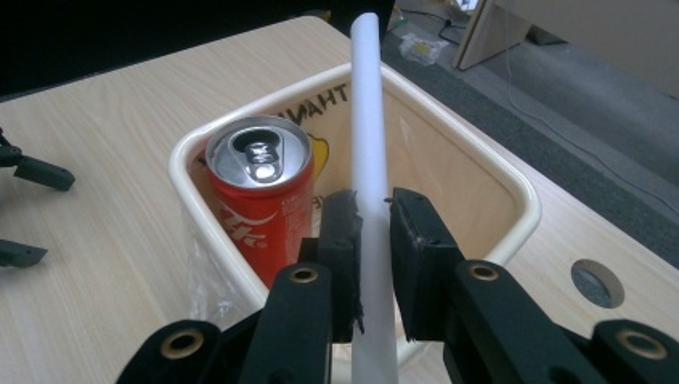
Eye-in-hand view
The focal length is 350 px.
Is the surface at (167, 126) less than 600 millimeters from the camera?
yep
What distance separates the surface at (235, 145) from the camera? Reply in plain English.
Around 184 millimeters.
Identify the one closer to the camera: the surface at (47, 354) or the white tube at pixel (368, 137). Reply in plain English.
Closer: the white tube at pixel (368, 137)
How far from the camera would you say the surface at (622, 275) is? Reply in plain English.
339 millimeters from the camera.
